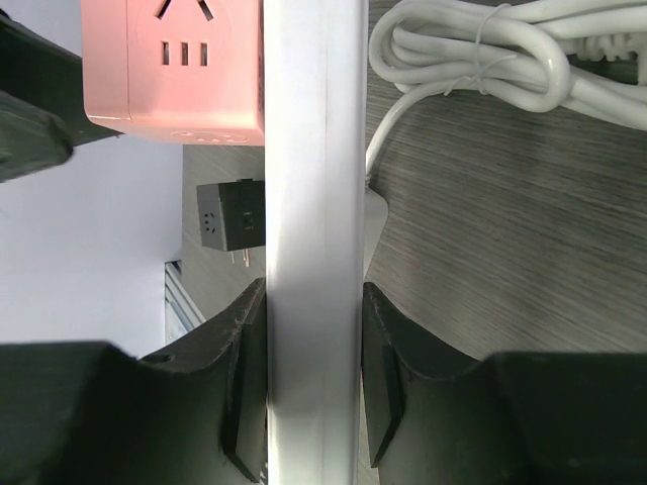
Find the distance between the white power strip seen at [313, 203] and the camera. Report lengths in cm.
The camera is 11.4cm from the white power strip seen at [313, 203].
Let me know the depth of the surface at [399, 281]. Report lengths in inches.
Roughly 10.3in.
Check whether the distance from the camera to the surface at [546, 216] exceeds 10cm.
yes
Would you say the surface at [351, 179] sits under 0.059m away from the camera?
no
